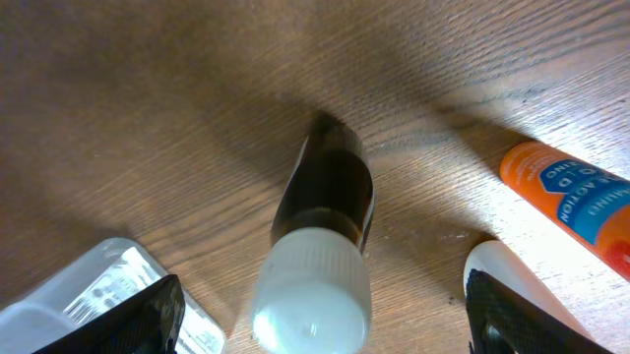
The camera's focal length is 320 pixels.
### With left and right reversed by mistake, which of the orange bottle seen at (578, 193) or the white cap seen at (311, 319) would be picked as 'the one on the left'?
The orange bottle.

### If a horizontal line swept up the image from its bottom edge, which would it touch first, the white cap seen at (311, 319) or the orange bottle seen at (578, 193)?
The white cap.

### If the photo were rotated 90 degrees clockwise, which would be further left: the white cap seen at (311, 319) or the orange bottle seen at (578, 193)?
The white cap.

### After turning the printed photo 180 degrees, which side of the white cap seen at (311, 319) is the orange bottle seen at (578, 193) on, right or left?
Left.

### If the gripper always grabs whichever remaining object is closest to the camera, would it grab the white cap seen at (311, 319) later than the orange bottle seen at (578, 193)?
No.

